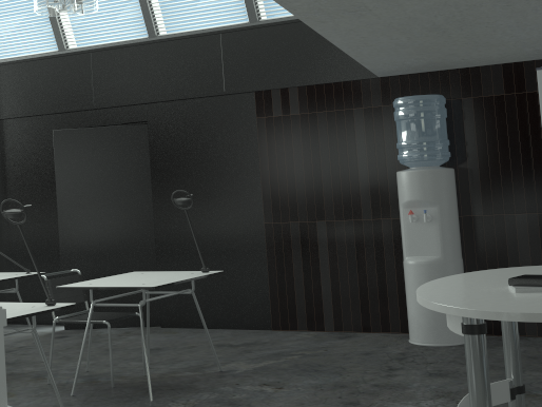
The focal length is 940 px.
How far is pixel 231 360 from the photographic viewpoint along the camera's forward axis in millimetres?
6581

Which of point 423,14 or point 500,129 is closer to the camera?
point 423,14

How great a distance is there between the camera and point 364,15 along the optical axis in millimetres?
5824

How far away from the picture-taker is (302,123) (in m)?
7.60

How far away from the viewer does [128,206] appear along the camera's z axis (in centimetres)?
831

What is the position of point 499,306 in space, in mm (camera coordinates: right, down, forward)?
(762, 342, 3240)

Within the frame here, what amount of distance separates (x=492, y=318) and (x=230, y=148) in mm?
4938

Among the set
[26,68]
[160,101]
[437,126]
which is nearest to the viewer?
[437,126]

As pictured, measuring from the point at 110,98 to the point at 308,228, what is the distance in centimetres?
221

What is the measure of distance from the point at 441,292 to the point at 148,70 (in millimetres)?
5038

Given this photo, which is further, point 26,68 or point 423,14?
point 26,68

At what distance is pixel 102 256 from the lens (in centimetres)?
834

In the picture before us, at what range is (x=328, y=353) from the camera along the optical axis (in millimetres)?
6661

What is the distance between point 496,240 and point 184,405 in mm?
2880

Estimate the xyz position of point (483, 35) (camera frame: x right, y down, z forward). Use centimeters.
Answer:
(140, -112, 626)

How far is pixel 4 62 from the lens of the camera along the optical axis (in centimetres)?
882

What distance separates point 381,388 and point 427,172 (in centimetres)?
183

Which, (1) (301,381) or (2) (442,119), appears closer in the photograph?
(1) (301,381)

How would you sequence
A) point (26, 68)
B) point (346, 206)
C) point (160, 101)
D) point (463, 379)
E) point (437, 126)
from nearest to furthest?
point (463, 379), point (437, 126), point (346, 206), point (160, 101), point (26, 68)

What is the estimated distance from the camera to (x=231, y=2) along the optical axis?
780 cm

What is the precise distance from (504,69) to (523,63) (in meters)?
0.14

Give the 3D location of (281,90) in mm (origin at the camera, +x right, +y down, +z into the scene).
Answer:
(81, -931, 7662)

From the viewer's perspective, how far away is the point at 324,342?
7145 mm
